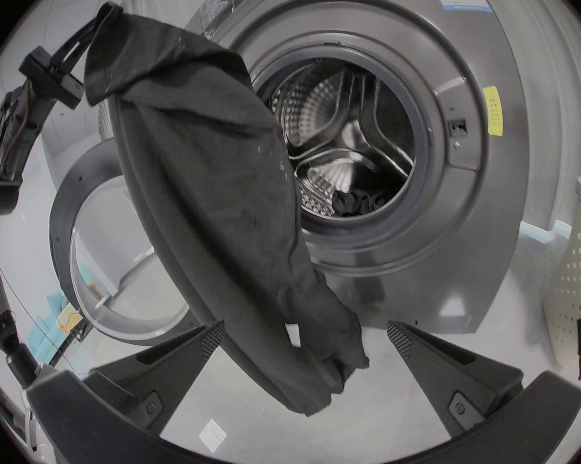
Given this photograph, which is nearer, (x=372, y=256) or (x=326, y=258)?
(x=372, y=256)

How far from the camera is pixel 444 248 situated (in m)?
0.205

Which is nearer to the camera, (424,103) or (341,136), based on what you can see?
(424,103)

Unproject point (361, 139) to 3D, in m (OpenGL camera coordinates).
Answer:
(0.196, 0.260, -0.431)

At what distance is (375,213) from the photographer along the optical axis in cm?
31.3

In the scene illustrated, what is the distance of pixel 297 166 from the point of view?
1.995 ft

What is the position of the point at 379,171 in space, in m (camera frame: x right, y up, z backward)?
(0.255, 0.176, -0.453)

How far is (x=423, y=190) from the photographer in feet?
0.622

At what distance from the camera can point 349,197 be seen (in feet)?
1.384

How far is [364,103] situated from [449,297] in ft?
1.625

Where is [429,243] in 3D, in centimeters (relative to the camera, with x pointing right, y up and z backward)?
(21.2, -1.7, -21.9)

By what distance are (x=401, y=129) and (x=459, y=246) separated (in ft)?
1.099

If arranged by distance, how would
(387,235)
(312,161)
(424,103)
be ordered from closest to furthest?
(424,103) → (387,235) → (312,161)

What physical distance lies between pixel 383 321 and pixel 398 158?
1.434 feet

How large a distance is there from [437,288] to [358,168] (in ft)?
1.273

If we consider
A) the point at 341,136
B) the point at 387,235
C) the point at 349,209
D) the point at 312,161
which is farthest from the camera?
the point at 312,161

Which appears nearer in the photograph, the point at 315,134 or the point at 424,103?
the point at 424,103

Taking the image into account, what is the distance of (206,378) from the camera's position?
475 mm

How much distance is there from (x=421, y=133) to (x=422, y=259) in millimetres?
190

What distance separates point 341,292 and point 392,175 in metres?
0.354

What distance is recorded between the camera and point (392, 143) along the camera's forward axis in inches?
15.42

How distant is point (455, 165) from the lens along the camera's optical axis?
150mm

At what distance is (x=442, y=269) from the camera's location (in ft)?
0.732
